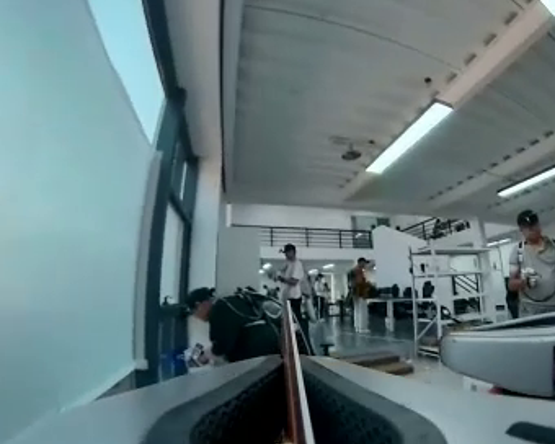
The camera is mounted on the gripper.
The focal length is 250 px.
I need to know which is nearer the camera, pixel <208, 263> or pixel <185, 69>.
Pixel <185, 69> is closest.
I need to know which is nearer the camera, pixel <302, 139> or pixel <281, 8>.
Pixel <281, 8> is closest.
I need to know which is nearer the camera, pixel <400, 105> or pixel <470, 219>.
Pixel <400, 105> is closest.
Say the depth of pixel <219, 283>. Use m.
Approximately 2.16 metres.
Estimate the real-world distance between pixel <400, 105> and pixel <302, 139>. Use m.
I get 1.09 metres.
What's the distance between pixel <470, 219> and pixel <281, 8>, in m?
My estimate is 4.95 metres.
